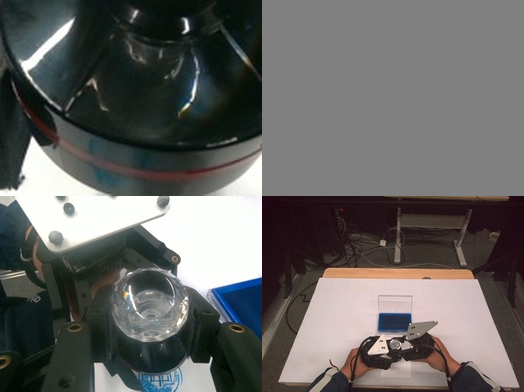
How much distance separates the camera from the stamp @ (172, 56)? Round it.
2 in
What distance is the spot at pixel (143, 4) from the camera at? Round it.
2 in
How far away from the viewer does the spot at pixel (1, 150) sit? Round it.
3 in
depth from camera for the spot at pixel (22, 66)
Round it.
2 in
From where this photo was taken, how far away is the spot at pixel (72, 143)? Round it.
2 in
